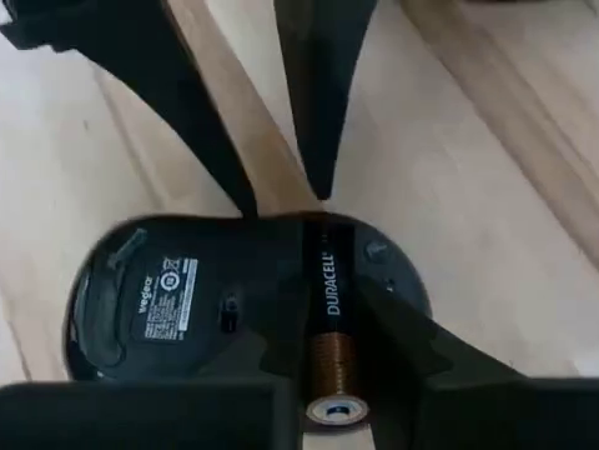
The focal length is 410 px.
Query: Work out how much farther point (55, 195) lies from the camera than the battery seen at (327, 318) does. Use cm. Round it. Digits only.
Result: 7
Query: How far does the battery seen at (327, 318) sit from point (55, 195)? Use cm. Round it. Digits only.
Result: 13
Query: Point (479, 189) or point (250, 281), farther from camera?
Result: point (479, 189)
